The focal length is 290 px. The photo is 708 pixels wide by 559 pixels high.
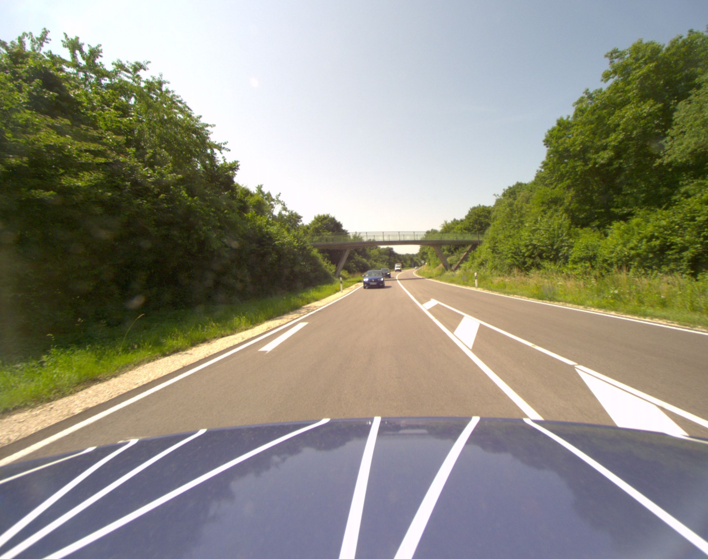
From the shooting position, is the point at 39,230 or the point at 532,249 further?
the point at 532,249

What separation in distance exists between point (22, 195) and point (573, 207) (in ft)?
123

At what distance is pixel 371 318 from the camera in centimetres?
1001

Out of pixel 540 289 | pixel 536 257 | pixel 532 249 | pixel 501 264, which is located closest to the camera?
pixel 540 289

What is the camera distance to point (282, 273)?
2316 centimetres

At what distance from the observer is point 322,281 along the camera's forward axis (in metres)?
31.3

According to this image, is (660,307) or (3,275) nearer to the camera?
(3,275)

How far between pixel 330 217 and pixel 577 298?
46469 millimetres

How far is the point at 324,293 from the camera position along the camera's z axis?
740 inches

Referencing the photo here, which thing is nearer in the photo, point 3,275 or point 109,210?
point 3,275

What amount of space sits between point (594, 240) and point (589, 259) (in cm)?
109

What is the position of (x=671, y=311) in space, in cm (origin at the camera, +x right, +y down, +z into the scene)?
(987, 99, 824)

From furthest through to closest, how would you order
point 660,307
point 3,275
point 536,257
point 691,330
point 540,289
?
point 536,257, point 540,289, point 660,307, point 3,275, point 691,330

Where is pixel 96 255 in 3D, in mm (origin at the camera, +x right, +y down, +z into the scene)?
(-7592, -728, 9346)

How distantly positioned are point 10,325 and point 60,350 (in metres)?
1.54

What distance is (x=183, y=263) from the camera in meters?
12.7

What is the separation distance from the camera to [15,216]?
704cm

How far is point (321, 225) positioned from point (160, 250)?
4258cm

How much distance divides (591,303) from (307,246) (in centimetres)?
2682

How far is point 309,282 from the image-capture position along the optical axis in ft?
92.6

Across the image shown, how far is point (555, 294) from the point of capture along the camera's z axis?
12.1 m

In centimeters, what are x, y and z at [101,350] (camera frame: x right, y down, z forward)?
(-527, 148, 665)

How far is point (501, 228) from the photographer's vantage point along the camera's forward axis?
2341 centimetres
